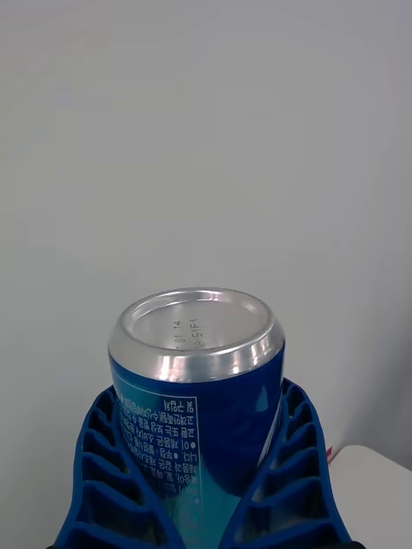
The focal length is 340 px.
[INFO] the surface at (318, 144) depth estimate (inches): 14.4
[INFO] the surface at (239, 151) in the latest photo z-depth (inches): 11.3
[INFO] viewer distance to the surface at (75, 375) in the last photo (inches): 9.5
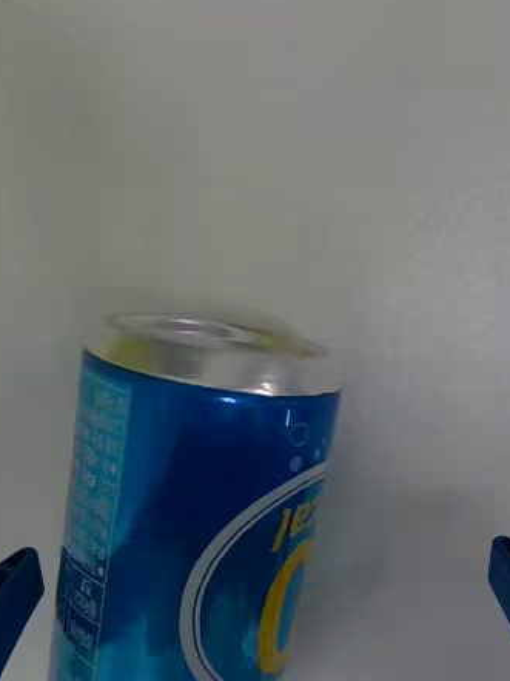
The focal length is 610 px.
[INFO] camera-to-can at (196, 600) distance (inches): 4.2
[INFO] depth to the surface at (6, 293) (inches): 5.9
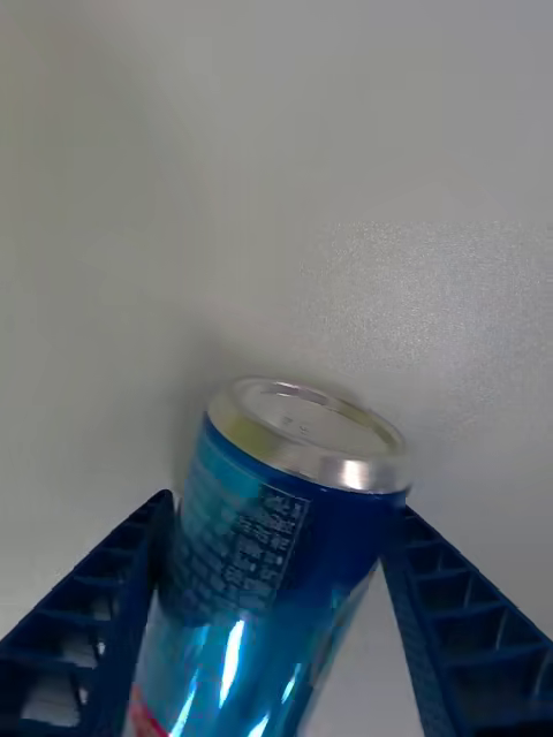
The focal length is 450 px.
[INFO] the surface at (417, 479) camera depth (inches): 5.6
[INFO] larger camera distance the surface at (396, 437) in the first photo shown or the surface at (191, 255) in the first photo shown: surface at (396, 437) in the first photo shown
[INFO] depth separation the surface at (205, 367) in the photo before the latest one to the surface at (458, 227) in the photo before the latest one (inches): 1.6
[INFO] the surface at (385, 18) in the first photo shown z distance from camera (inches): 16.2
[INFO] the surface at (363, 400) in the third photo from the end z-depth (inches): 24.7
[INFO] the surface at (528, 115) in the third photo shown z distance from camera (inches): 4.8
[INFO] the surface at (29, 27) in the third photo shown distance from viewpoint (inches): 4.8
